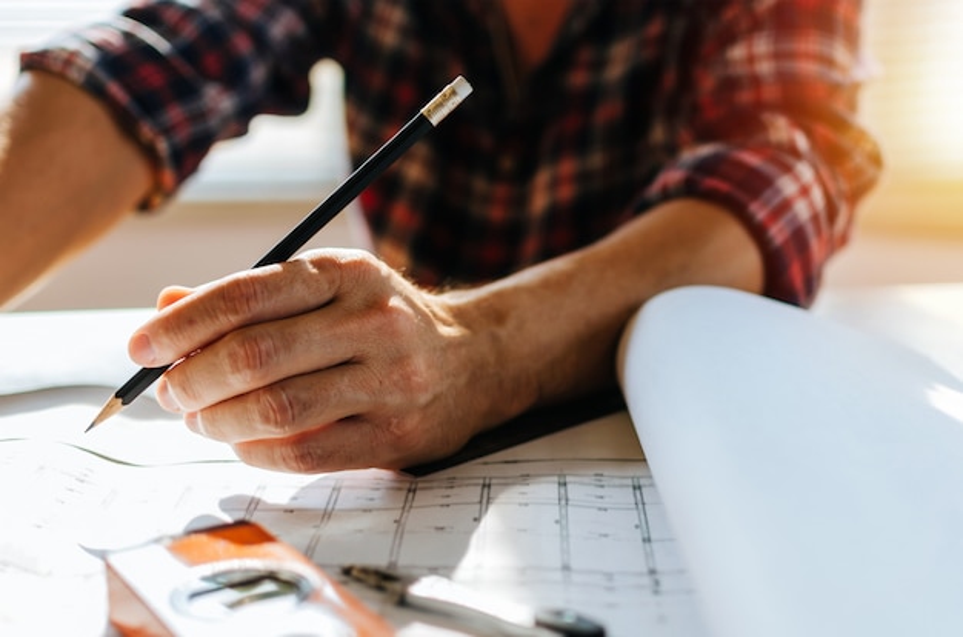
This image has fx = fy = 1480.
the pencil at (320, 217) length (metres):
0.175
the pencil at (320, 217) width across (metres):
0.007
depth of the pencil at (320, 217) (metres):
0.504
